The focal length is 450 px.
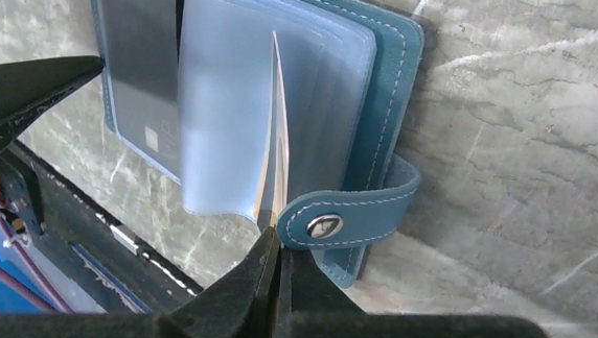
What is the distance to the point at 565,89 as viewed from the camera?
0.10 m

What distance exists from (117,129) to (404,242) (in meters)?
0.15

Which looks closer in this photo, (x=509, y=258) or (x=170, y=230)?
(x=509, y=258)

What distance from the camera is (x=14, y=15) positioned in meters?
0.27

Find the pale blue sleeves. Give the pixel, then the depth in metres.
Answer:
(227,99), 0.156 metres

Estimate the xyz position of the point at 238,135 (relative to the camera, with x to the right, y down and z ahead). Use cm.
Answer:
(-2.1, -1.2, 16.2)

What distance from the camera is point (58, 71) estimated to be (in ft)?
0.67

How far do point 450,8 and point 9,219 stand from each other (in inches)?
20.24

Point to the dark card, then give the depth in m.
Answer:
[138,47], 0.180 m

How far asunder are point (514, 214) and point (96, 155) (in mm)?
243

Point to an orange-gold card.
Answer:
(277,141)

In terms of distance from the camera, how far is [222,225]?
0.731 feet

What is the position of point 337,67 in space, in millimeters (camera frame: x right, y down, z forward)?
(11, -28, 128)

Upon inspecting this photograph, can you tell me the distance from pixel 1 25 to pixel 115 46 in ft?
0.50

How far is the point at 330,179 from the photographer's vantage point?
0.14m

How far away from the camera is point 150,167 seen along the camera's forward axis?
244 mm

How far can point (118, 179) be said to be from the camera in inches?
10.81

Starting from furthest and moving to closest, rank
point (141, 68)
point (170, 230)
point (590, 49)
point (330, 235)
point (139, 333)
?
1. point (170, 230)
2. point (141, 68)
3. point (330, 235)
4. point (590, 49)
5. point (139, 333)

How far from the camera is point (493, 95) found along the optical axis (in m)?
0.12

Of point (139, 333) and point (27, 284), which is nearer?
point (139, 333)
